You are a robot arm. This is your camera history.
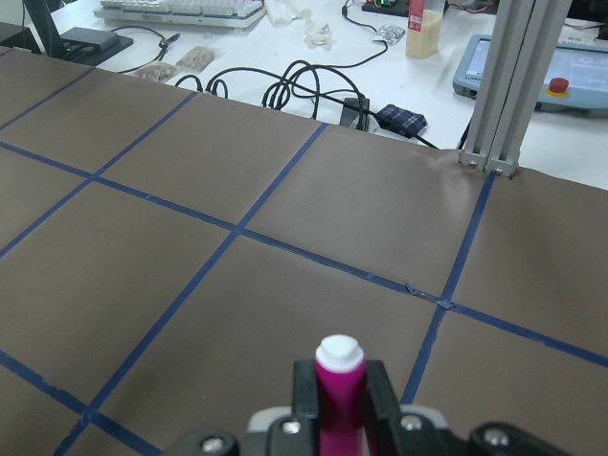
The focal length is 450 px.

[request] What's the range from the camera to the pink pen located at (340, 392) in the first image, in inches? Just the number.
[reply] 5.6
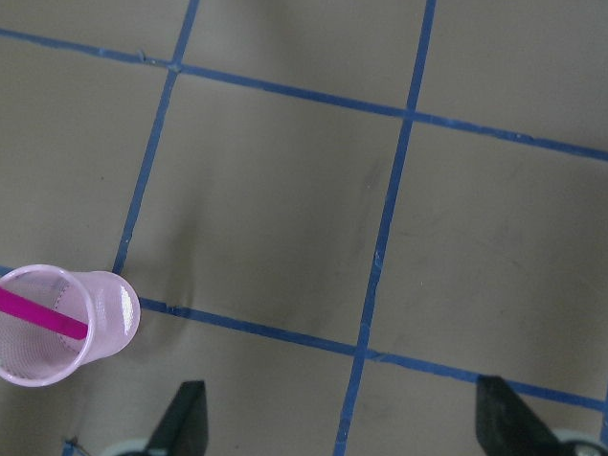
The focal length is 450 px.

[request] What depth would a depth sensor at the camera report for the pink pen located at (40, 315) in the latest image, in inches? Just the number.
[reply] 13.8
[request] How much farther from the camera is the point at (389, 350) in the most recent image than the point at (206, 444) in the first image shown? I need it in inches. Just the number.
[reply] 12.5
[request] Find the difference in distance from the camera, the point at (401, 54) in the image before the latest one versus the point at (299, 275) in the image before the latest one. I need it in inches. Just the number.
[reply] 18.5
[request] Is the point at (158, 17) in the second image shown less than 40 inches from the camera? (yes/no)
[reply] yes
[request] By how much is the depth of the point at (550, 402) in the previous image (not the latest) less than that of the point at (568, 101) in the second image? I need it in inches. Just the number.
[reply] 2.9
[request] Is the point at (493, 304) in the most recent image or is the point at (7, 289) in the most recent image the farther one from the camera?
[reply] point at (493, 304) in the most recent image
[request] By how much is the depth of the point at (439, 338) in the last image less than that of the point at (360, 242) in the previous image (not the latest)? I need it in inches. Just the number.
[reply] 3.3
